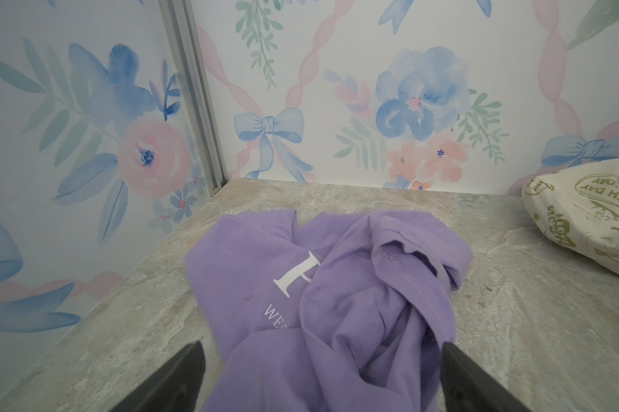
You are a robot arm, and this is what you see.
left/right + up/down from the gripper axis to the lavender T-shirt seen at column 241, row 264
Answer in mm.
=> The in-plane displacement from the gripper axis to the lavender T-shirt seen at column 241, row 264 amounts to 79 millimeters to the left and 67 millimeters down.
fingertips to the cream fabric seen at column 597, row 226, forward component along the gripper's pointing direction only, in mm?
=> The cream fabric seen at column 597, row 226 lies ahead of the gripper tips, along the gripper axis, by 175 millimeters.
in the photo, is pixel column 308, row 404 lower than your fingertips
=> Yes.
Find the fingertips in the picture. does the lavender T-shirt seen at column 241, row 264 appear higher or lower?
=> The lavender T-shirt seen at column 241, row 264 is higher in the picture.
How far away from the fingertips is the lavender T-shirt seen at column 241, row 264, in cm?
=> The straight-line distance between the gripper tips and the lavender T-shirt seen at column 241, row 264 is 17.8 centimeters.
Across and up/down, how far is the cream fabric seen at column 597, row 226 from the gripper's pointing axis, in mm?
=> The in-plane displacement from the gripper axis to the cream fabric seen at column 597, row 226 amounts to 317 millimeters to the right and 44 millimeters down.
